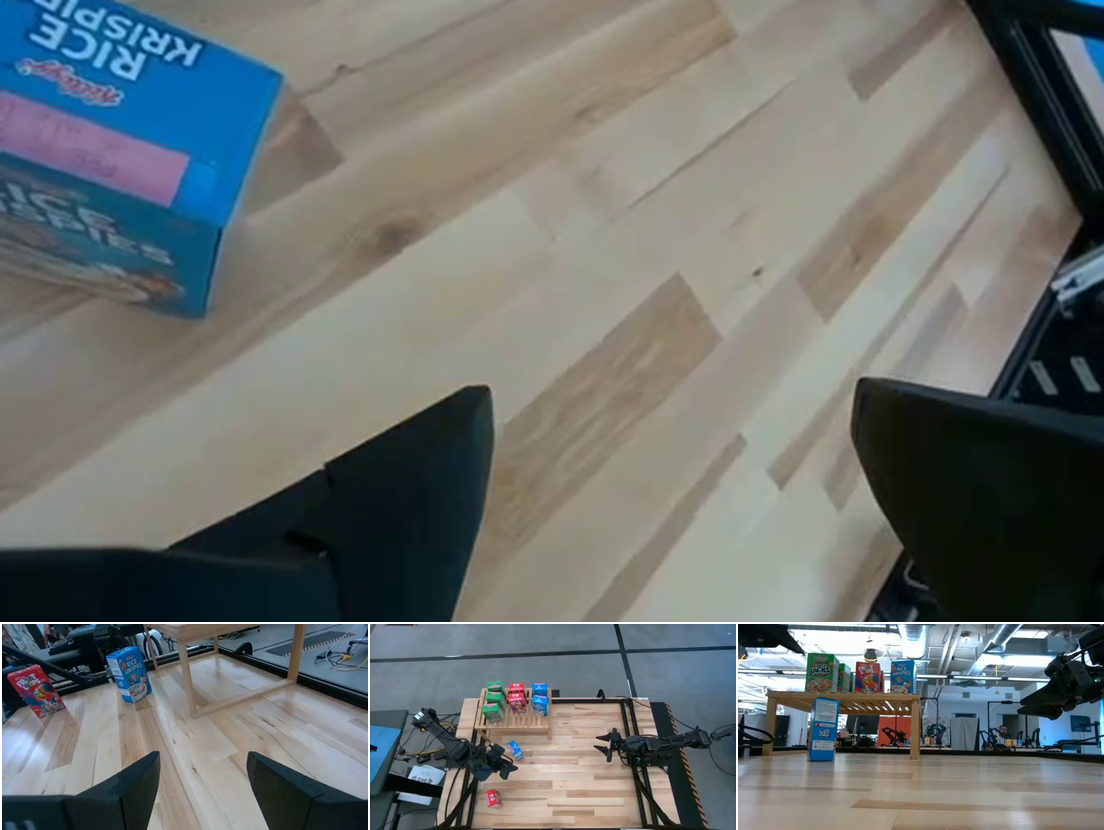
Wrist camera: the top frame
<question>Needed: the hand-frame displacement taking the fingertips to the blue box near x=81, y=147. In cm, please. Roughly is fine.</question>
<answer>11 to the left, 4 up, 3 forward</answer>
